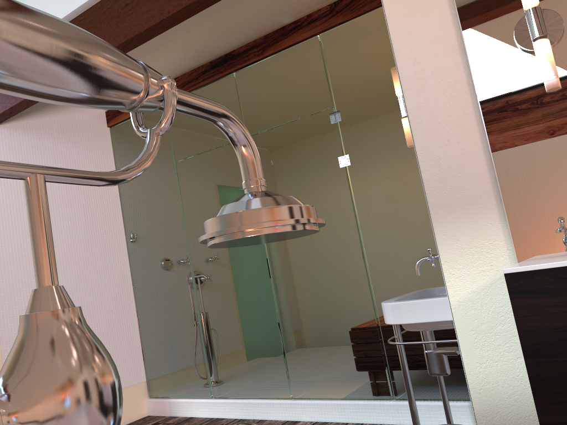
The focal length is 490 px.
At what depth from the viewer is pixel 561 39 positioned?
143 centimetres

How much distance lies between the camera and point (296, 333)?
3151 millimetres

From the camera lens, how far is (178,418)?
367cm

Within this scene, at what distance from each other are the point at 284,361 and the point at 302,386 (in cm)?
19

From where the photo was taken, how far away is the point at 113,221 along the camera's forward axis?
13.0 feet

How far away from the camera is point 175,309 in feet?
12.2

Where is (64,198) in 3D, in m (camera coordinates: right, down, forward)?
(-1.62, -0.25, 3.63)

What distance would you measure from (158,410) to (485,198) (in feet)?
10.4

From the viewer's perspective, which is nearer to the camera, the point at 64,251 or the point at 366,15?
the point at 366,15

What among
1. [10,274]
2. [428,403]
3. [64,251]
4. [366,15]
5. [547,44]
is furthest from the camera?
[64,251]

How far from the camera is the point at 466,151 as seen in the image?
1.58 meters

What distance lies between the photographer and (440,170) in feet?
5.31

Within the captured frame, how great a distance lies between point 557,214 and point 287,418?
2.30m

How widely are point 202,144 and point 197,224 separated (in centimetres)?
59

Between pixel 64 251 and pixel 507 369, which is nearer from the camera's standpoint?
pixel 507 369

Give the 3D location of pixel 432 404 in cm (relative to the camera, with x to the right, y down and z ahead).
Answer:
(81, 94, 267)

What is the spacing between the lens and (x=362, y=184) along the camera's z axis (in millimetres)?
2890

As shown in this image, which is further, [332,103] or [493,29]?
[332,103]

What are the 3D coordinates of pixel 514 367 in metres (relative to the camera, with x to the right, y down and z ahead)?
(0.71, 0.42, 1.51)

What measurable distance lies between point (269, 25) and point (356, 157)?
109 cm

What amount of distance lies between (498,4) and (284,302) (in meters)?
2.13

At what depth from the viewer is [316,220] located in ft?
0.85

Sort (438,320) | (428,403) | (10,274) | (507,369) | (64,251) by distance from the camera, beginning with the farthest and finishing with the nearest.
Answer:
1. (64,251)
2. (10,274)
3. (428,403)
4. (438,320)
5. (507,369)
